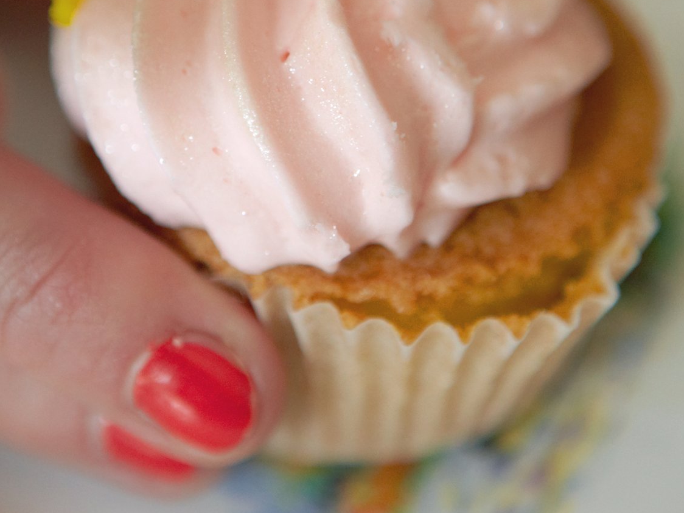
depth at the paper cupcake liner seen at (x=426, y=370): 13.5 centimeters
